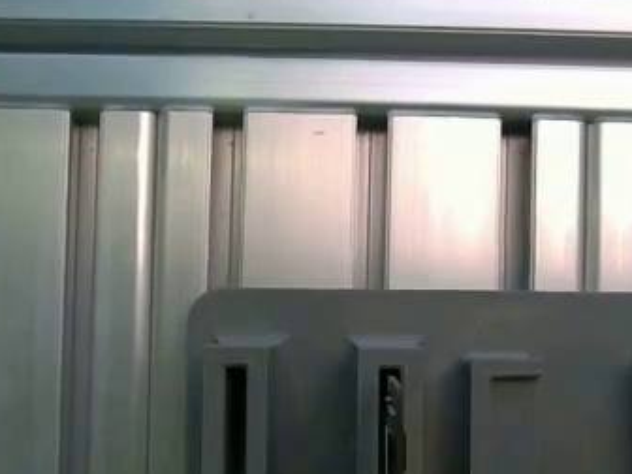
Is the slotted blocks located at (x=367, y=456) less than 100 millimeters from the camera?

No

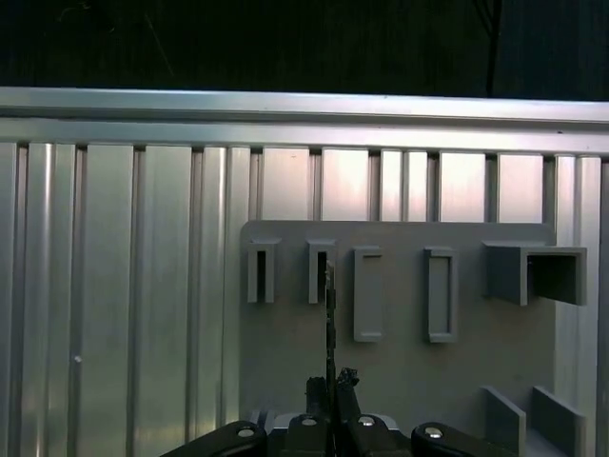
Is point (x=137, y=316) less than 530 millimeters from the camera?

Yes

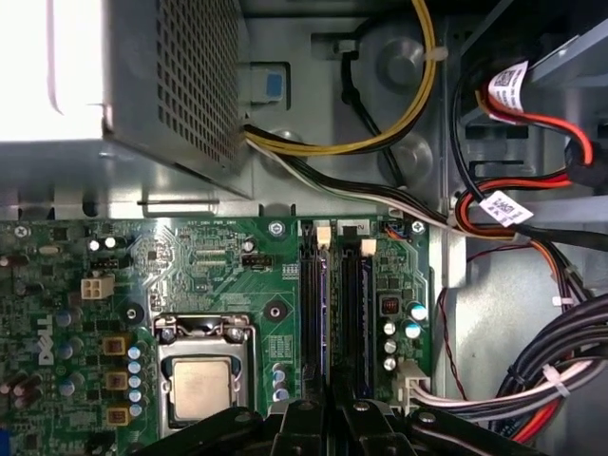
Is point (x=392, y=68) less than 90 millimeters from the camera?

No

